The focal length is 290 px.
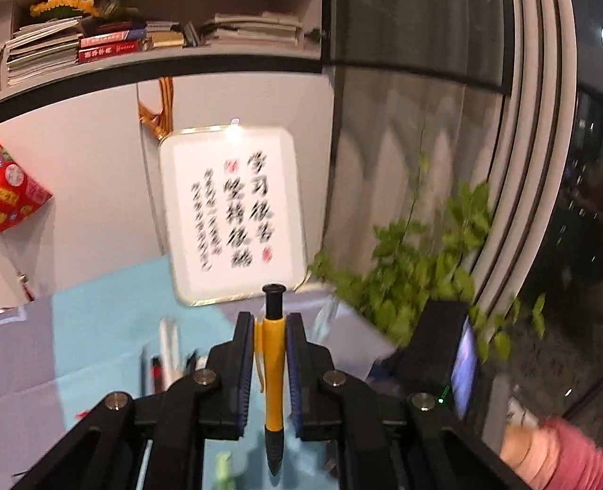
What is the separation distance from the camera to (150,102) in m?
0.491

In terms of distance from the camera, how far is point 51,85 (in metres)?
0.344

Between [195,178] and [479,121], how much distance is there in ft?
2.041

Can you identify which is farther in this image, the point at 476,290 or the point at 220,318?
the point at 476,290

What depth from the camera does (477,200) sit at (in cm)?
57.7

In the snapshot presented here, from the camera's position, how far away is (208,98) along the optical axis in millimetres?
566

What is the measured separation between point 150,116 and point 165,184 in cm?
27.8

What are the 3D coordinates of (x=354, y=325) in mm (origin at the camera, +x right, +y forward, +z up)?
(72, 376, -107)

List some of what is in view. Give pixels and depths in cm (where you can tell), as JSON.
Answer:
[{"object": "framed calligraphy board", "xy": [232, 215], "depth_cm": 38.3}, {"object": "red pouch", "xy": [6, 196]}, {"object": "teal tablecloth", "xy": [98, 318], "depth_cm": 33.1}, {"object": "orange pen", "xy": [273, 365], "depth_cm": 11.9}, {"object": "leafy plant", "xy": [427, 267], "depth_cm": 65.6}]

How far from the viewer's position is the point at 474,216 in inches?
22.91

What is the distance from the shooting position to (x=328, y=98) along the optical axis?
0.760 meters

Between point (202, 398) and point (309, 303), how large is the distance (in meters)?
0.341

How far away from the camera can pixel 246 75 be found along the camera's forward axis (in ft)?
1.938

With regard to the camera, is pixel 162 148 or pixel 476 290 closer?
pixel 162 148

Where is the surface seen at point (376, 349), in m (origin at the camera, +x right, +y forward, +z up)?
(0.097, 0.342, -0.131)

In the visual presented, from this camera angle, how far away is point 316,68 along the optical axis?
0.708 meters

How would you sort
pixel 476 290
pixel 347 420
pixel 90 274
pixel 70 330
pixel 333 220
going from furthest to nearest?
1. pixel 333 220
2. pixel 476 290
3. pixel 90 274
4. pixel 70 330
5. pixel 347 420

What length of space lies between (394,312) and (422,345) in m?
0.473
